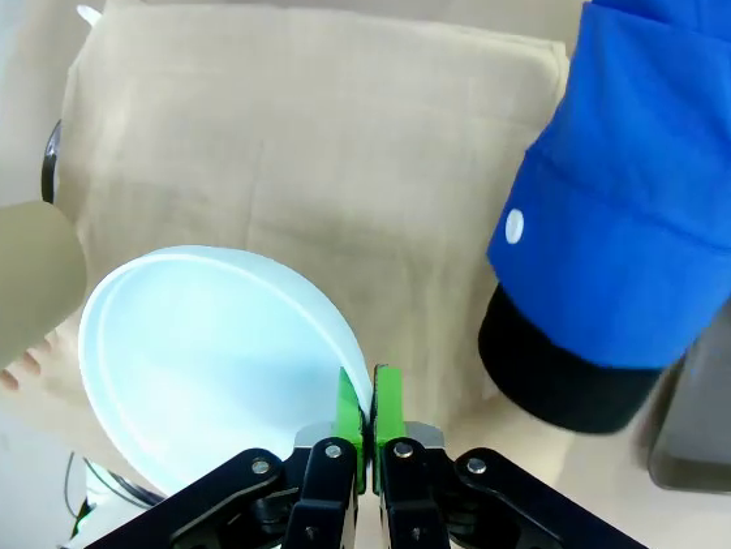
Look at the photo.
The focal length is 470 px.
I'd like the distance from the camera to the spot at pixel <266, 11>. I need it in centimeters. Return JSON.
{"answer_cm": 32}

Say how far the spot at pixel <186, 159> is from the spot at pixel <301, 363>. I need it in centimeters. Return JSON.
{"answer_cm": 26}

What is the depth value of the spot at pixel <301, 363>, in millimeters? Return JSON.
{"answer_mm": 161}

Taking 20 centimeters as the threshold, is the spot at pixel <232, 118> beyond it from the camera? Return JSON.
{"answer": true}

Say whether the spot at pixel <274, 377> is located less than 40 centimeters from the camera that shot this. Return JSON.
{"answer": true}

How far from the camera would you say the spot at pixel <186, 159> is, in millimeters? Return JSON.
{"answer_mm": 352}

